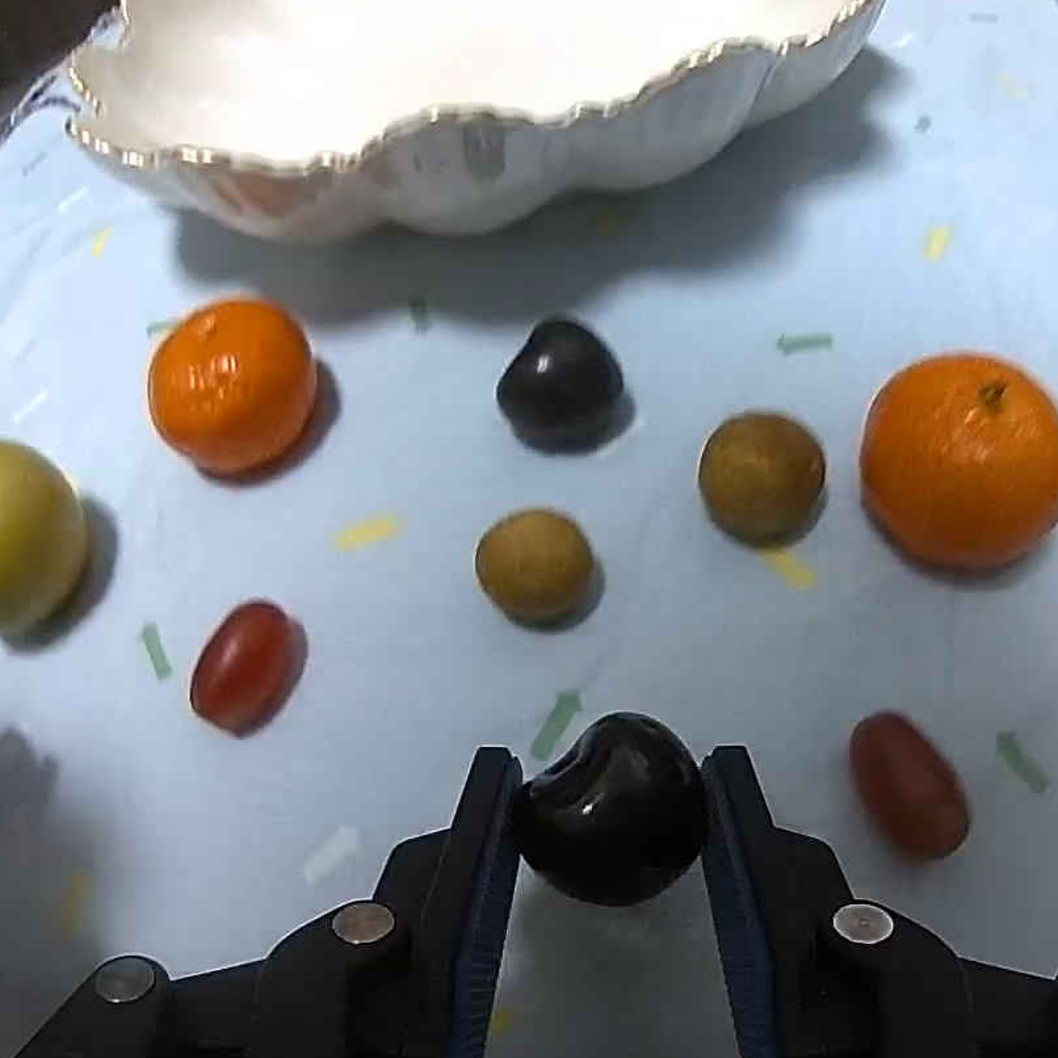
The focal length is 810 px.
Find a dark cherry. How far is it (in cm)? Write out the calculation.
Pixel: (612, 807)
Edge pixels: (546, 879), (689, 753)
Apparent size = sqrt((689 - 546)^2 + (879 - 753)^2) = 191 px
True size ≈ 2.7 cm
Depth = focal length * true size / apparent size = 810 * 2.7 / 191 = 11.5 cm
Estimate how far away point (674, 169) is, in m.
0.188
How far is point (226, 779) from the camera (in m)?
0.155
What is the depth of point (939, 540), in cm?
14.9
